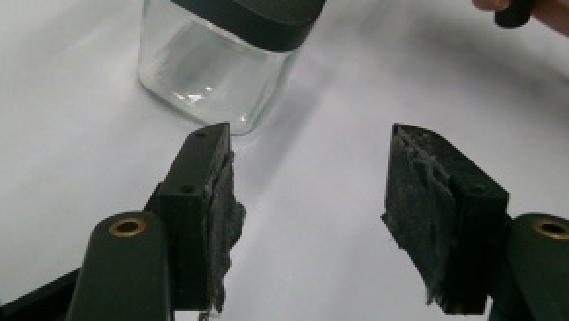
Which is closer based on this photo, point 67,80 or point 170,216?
point 170,216

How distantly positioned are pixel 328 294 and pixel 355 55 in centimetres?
17.2

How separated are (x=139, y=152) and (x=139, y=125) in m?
0.02

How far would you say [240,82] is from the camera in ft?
0.63

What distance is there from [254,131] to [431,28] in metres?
0.21

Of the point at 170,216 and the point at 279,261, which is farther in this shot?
the point at 279,261

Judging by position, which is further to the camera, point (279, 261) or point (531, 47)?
point (531, 47)

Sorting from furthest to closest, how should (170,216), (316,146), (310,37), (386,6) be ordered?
(386,6) > (310,37) > (316,146) > (170,216)

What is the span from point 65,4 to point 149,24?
0.09 m

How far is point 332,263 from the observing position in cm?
20.4

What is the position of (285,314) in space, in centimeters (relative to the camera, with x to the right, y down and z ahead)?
(0.0, 6.6, 18.4)

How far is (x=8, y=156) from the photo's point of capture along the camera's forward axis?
0.587ft

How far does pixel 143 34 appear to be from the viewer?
0.20 meters

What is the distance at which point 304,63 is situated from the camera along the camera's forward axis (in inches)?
10.87

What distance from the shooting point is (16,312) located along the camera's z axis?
0.211 ft

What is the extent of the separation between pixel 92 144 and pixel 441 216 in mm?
165

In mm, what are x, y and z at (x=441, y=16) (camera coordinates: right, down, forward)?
(135, -124, 366)

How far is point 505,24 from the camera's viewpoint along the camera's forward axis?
0.31 metres

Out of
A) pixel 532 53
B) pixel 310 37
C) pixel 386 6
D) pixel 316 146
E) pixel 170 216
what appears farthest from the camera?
pixel 532 53

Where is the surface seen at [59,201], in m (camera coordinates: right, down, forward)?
(-0.096, 0.017, 0.176)

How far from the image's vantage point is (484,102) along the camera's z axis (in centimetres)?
31.7

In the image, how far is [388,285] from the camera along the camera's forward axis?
0.684ft
